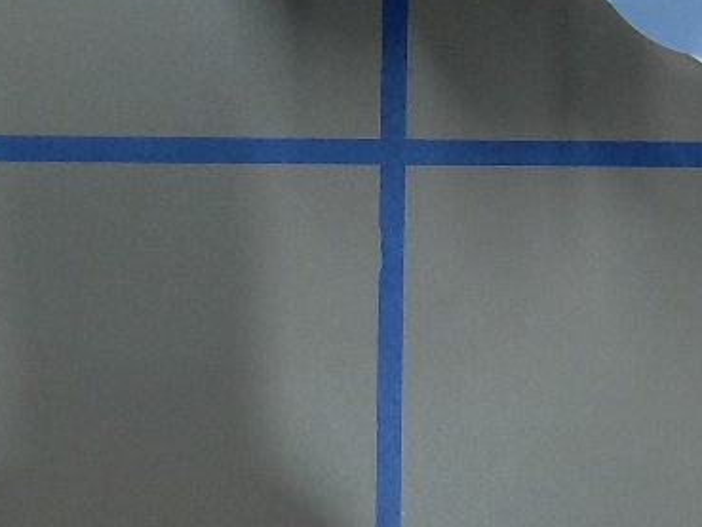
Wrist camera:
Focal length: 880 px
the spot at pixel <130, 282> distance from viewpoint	0.354 metres
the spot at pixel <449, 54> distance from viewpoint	0.345 metres
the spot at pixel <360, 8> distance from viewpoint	0.346 metres
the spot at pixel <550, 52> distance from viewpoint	0.343 metres
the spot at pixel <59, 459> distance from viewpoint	0.358 metres
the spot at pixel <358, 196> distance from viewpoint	0.349 metres
